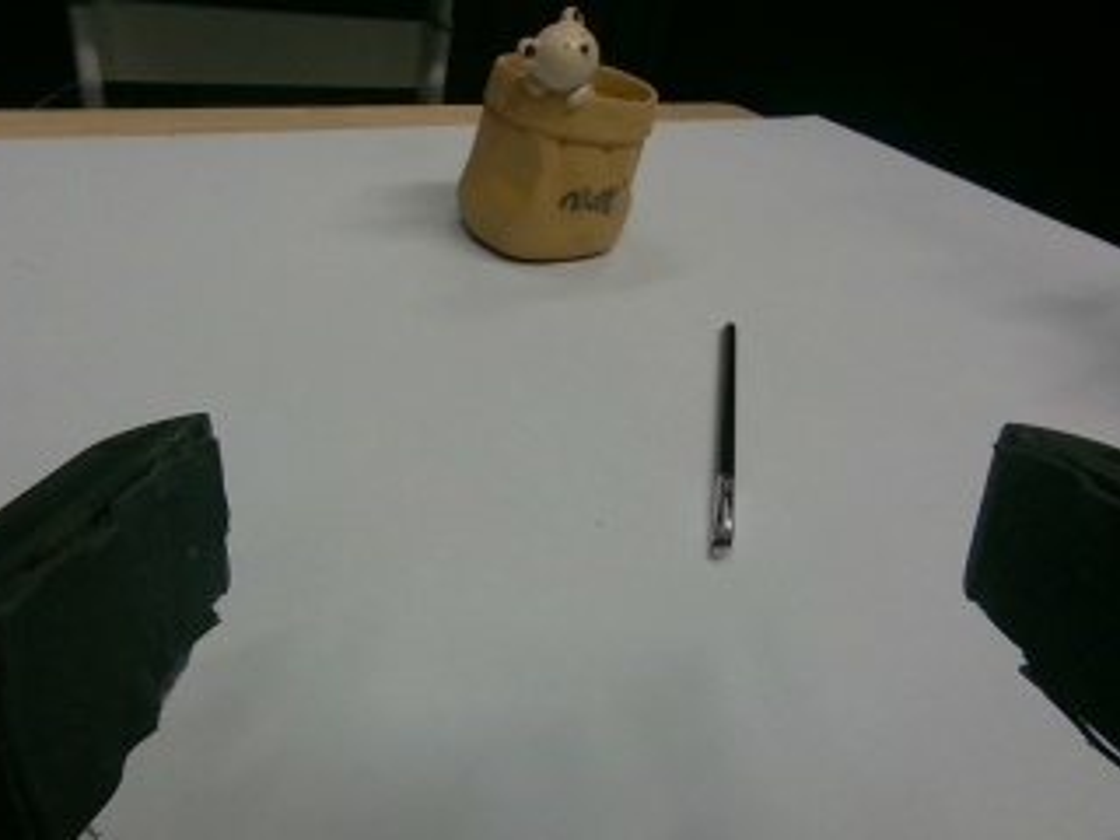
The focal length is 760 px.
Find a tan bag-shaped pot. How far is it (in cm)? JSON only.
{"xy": [554, 159], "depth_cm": 33.0}
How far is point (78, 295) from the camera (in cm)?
26.5
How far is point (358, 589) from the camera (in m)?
0.191
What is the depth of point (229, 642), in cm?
17.2
